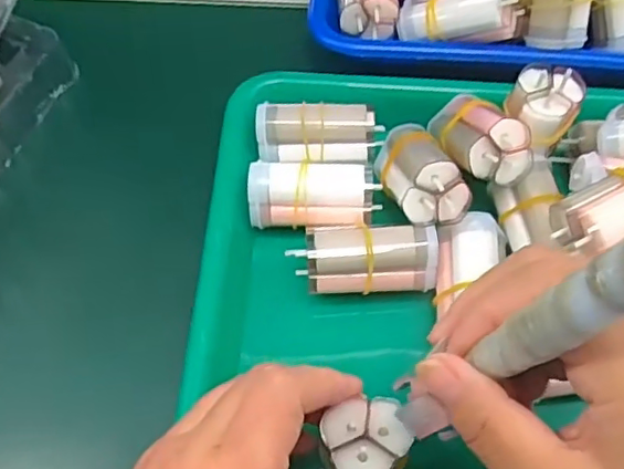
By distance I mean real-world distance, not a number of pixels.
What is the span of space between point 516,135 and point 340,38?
0.415ft

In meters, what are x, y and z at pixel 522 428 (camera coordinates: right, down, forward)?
(0.065, 0.060, 0.193)

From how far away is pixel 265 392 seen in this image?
226 mm

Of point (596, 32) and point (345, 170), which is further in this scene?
point (596, 32)

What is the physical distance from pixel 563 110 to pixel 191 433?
231 mm

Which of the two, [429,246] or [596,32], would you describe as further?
[596,32]

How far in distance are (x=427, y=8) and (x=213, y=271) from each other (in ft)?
0.63

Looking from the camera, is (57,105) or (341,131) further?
(57,105)

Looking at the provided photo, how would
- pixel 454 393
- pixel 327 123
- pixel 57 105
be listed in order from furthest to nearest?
pixel 57 105 → pixel 327 123 → pixel 454 393

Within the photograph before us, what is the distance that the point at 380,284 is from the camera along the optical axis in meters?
0.32

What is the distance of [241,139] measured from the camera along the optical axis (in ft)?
1.19

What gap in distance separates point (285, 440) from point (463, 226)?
0.16 meters

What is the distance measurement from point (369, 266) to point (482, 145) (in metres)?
0.08

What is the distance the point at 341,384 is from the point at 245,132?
0.559 feet

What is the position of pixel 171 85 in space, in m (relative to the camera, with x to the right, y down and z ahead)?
(-0.111, -0.118, 0.531)

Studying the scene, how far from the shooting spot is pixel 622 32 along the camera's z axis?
37.0 cm

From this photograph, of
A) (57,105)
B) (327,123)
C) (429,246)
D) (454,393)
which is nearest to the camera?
(454,393)

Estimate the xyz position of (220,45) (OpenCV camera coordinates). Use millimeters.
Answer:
(-76, -157, 553)

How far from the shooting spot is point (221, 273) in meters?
0.33

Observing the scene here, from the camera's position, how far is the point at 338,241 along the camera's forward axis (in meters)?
0.32

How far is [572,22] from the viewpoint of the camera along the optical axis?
14.21 inches

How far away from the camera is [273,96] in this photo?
0.37 m

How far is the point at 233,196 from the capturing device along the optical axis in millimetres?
350
